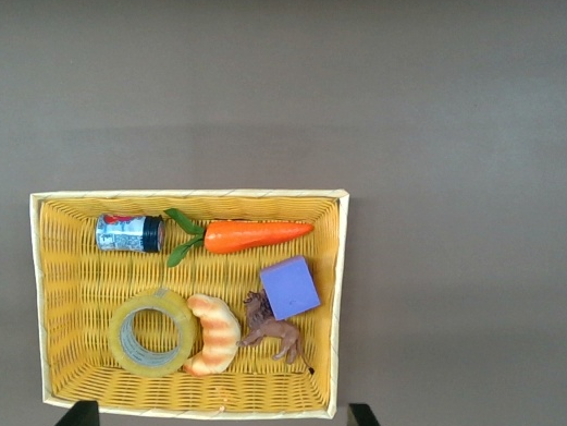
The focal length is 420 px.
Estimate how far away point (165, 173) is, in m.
0.573
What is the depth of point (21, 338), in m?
0.609
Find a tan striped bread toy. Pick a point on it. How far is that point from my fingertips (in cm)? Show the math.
Where the fingertips would meet: pixel (227, 413), depth ≈ 16.4 cm
Tan striped bread toy: pixel (214, 332), depth ≈ 55.8 cm
Ahead = object depth - fingertip depth = 55.8 - 16.4 = 39.4 cm
Right of the fingertips ≈ -4.3 cm
Down from the fingertips ≈ 3.7 cm
Straight-line distance = sqrt(ahead^2 + right^2 + down^2) = sqrt(39.4^2 + (-4.3)^2 + 3.7^2) = 39.8 cm
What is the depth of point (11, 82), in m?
0.565
